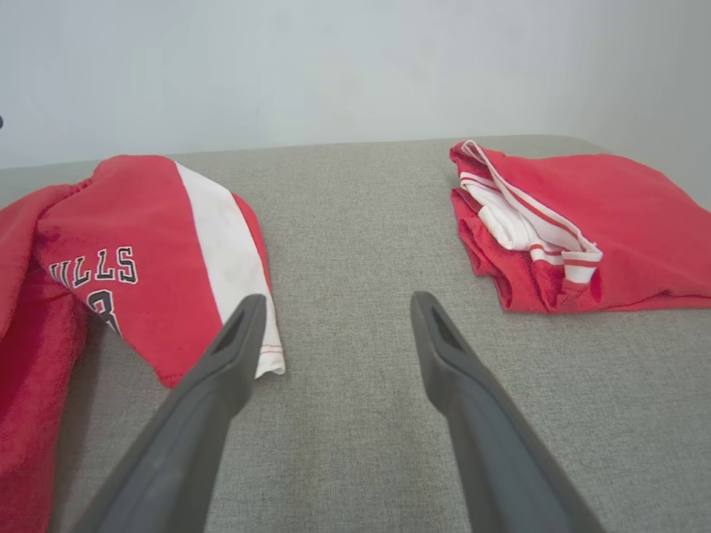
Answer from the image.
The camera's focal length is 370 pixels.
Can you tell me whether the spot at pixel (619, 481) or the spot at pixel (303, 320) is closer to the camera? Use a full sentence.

Comparing the spot at pixel (619, 481) and the spot at pixel (303, 320), the smaller distance from the camera belongs to the spot at pixel (619, 481).

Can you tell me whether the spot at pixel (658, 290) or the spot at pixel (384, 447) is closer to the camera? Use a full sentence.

Comparing the spot at pixel (658, 290) and the spot at pixel (384, 447), the smaller distance from the camera belongs to the spot at pixel (384, 447).

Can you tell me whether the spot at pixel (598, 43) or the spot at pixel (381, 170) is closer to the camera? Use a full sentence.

Comparing the spot at pixel (598, 43) and the spot at pixel (381, 170), the smaller distance from the camera belongs to the spot at pixel (381, 170).

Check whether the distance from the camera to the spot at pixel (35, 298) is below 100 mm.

No.

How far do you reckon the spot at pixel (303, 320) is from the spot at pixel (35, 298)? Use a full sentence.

A straight line from the spot at pixel (303, 320) to the spot at pixel (35, 298) would be 148 mm long.

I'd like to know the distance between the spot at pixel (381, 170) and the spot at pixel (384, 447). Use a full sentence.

The distance separating the spot at pixel (381, 170) and the spot at pixel (384, 447) is roughly 277 mm.

